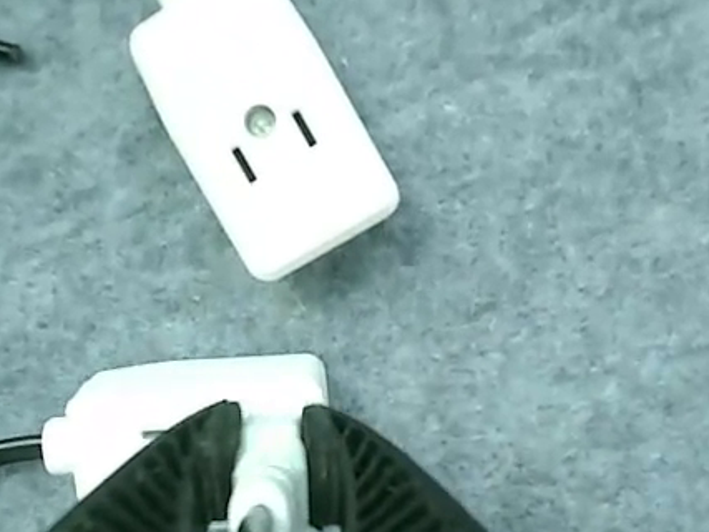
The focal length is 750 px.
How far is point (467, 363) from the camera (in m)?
0.12
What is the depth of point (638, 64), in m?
0.10
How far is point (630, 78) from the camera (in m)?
0.10
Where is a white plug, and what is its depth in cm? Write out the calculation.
Position in the image: (266, 130)
Edges: (176, 144), (324, 58)
Apparent size = √((324 - 176)² + (144 - 58)²) = 171 px
True size ≈ 1.9 cm
Distance = focal length × true size / apparent size = 750 × 1.9 / 171 = 8.3 cm
